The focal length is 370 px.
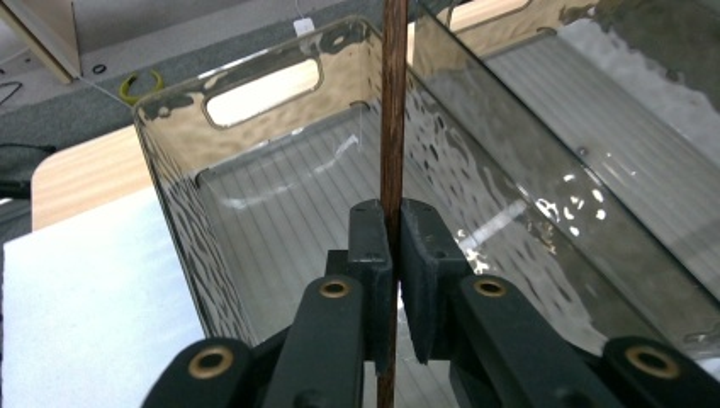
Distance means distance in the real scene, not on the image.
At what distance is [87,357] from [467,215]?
244 millimetres

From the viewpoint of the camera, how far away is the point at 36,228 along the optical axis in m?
0.271

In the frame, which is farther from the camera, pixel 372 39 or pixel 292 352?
pixel 372 39

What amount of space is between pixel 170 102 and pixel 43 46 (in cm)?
162.3

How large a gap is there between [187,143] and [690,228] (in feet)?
1.106

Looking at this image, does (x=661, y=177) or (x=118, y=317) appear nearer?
(x=118, y=317)

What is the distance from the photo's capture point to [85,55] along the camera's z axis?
57.44 inches

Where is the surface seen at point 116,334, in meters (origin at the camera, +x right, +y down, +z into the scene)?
(-0.148, 0.079, 0.222)

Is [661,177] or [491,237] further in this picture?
[661,177]

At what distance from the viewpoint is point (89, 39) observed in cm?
150.7

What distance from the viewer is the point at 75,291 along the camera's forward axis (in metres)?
0.238

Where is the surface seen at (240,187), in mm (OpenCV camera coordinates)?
(-87, -12, 268)

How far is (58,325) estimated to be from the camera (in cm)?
22.7

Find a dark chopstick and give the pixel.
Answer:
(393, 119)

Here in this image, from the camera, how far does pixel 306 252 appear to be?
0.788ft

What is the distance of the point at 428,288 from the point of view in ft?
0.243

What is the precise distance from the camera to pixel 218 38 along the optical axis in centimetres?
145.9

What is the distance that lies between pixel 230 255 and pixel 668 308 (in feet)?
0.774
